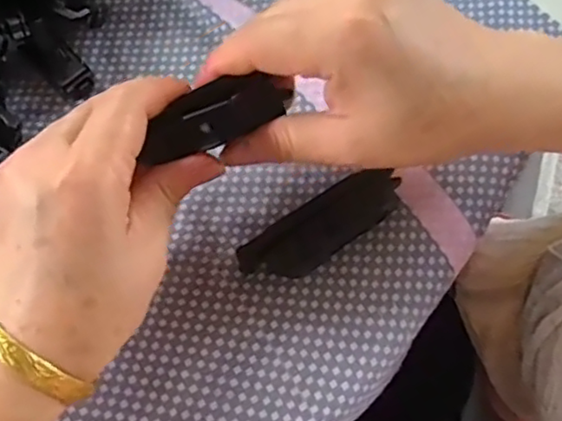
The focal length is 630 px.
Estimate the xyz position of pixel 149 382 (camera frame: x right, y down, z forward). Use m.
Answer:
(-0.056, 0.072, 0.264)

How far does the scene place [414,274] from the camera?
28.7 centimetres

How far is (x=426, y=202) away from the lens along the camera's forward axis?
297 millimetres

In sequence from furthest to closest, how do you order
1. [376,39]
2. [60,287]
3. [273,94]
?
[273,94] → [376,39] → [60,287]

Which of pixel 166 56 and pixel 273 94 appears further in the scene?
pixel 166 56

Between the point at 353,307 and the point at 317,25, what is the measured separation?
125 mm

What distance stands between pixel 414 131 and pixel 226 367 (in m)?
0.124

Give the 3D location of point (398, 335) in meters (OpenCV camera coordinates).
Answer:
(0.049, 0.053, 0.277)

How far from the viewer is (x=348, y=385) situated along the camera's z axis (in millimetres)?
269

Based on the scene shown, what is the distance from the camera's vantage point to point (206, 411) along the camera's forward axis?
262 mm

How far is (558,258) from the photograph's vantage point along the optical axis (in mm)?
414

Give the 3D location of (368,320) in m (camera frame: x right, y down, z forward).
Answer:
(0.036, 0.047, 0.278)

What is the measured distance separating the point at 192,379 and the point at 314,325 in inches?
2.23

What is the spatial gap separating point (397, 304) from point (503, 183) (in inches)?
3.07

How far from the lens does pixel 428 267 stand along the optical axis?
11.33 inches

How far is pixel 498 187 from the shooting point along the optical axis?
0.302 meters

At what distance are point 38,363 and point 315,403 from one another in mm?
118

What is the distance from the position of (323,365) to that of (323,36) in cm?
13.7

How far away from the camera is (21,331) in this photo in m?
0.196

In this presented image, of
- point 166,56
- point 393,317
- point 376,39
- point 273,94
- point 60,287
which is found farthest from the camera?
point 166,56

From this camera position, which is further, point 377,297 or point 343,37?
point 377,297

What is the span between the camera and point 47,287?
19.3 cm

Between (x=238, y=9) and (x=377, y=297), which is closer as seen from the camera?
(x=377, y=297)
